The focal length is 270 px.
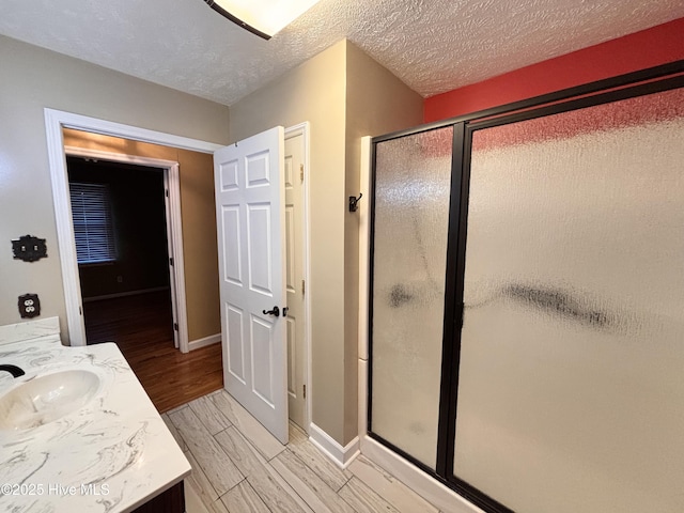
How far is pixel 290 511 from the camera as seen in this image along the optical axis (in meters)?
1.34

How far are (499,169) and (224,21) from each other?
136cm

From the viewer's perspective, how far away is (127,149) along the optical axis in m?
2.47

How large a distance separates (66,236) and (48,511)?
143 centimetres

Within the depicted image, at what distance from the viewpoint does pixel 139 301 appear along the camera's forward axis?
15.9ft

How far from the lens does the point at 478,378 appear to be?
123cm

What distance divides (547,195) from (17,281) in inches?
98.4

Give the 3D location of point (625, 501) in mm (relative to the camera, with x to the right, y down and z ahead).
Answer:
(1007, 870, 958)

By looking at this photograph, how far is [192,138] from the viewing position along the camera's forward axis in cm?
195

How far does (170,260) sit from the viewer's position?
9.48ft

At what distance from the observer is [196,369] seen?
2625 mm

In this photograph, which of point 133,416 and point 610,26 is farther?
point 610,26

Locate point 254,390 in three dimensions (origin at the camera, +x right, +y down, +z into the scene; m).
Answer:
(-0.62, 0.95, 1.92)

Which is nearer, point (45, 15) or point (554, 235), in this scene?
point (554, 235)

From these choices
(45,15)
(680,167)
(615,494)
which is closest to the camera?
(680,167)

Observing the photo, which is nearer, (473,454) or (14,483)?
(14,483)

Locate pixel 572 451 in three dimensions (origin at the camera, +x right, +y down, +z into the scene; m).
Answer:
(0.89, 0.75, 1.04)

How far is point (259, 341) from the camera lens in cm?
182

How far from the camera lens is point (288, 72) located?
163cm

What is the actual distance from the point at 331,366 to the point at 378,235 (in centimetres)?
82

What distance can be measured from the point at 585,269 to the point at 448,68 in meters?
1.37

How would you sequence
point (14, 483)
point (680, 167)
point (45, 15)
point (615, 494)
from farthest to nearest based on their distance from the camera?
point (45, 15) → point (615, 494) → point (680, 167) → point (14, 483)

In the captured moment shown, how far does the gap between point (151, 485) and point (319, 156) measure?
1461 millimetres
